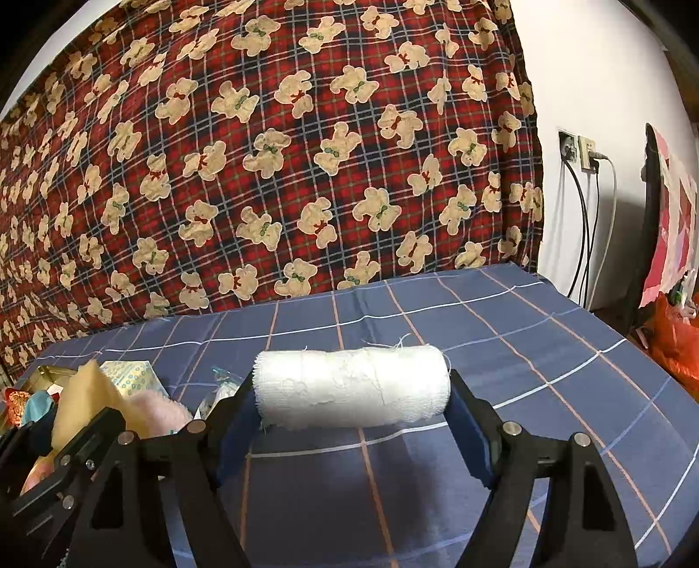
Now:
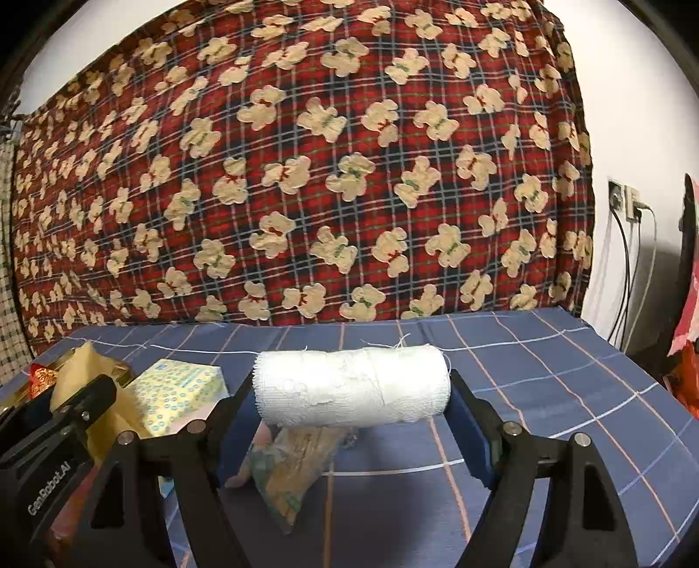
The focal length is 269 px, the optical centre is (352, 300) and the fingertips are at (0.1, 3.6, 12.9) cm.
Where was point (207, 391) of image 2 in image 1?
[139, 385]
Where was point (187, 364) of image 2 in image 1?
[123, 363]
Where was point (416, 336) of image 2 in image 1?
[348, 306]
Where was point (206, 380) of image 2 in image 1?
[137, 375]
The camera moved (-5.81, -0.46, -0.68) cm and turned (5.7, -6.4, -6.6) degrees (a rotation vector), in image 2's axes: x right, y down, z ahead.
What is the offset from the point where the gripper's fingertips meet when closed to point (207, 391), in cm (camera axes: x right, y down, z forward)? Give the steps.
Match in image 1: (139, 385)
Lens distortion: too large to triangulate
Estimated depth ≈ 20.3 cm
Right of the camera ≈ -12.9 cm
Down from the camera ≈ 8.0 cm
Offset = (right, down, depth) - fingertips = (-12.9, 8.0, 20.3) - (0.1, 3.6, 12.9) = (-13.0, 4.4, 7.4) cm
Is that point where the fingertips would close? no
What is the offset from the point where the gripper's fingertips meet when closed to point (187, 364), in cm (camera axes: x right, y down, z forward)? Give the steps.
Match in image 1: (123, 363)
Lens distortion: too large to triangulate
Estimated depth ≈ 22.3 cm
Right of the camera ≈ -16.2 cm
Down from the camera ≈ 6.3 cm
Offset = (right, down, depth) - fingertips = (-16.2, 6.3, 22.3) - (0.1, 3.6, 12.9) = (-16.3, 2.7, 9.4) cm
Is that point where the fingertips would close? no
